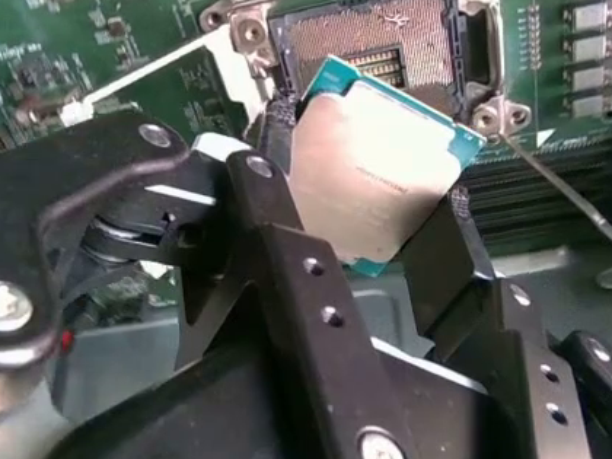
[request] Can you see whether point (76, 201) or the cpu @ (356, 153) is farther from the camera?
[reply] the cpu @ (356, 153)
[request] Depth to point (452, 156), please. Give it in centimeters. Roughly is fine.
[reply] 14 centimeters
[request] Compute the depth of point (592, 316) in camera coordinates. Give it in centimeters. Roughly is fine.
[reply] 21 centimeters
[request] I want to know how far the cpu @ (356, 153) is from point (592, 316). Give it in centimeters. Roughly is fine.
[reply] 13 centimeters
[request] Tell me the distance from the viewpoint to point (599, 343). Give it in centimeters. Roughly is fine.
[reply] 11 centimeters
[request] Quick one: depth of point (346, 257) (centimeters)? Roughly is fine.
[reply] 16 centimeters
